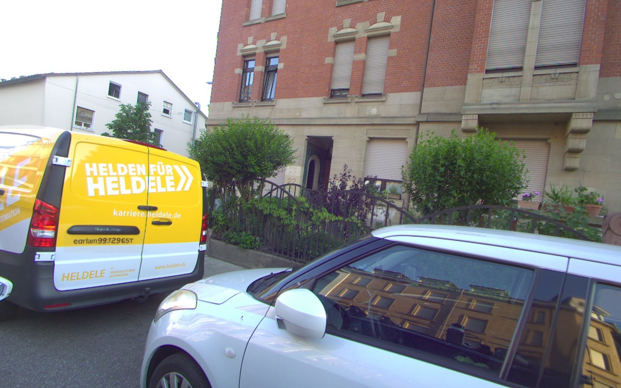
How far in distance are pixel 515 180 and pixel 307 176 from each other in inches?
382

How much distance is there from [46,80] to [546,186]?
3231 centimetres

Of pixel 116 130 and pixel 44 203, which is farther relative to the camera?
pixel 116 130

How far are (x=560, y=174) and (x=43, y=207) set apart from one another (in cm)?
1047

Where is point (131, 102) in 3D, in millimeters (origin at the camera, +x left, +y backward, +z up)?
(17042, -30145, 9155)

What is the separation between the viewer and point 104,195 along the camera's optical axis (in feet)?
9.77

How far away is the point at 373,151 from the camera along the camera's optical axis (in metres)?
11.6

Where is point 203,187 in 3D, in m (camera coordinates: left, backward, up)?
(1.34, -3.95, 0.18)

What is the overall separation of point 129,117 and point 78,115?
4904mm

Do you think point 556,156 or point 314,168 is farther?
point 314,168

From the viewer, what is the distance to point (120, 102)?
96.2ft

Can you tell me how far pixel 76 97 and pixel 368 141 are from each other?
26788 millimetres

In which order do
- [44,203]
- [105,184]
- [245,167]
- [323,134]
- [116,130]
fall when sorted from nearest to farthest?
[44,203]
[105,184]
[245,167]
[323,134]
[116,130]

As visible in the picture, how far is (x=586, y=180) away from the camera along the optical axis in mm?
8094

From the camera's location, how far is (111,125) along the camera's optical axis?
25.4 metres

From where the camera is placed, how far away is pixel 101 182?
2963 mm

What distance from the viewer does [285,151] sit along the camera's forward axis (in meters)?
6.31

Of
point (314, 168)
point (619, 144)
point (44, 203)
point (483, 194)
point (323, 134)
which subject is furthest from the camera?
point (314, 168)

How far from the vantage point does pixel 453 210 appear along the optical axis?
4538 millimetres

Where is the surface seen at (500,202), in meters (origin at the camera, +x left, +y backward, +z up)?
(-2.52, -4.26, 0.00)

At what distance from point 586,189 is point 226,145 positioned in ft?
25.4

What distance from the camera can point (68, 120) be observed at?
26020 millimetres

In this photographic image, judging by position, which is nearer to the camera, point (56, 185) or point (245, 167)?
point (56, 185)
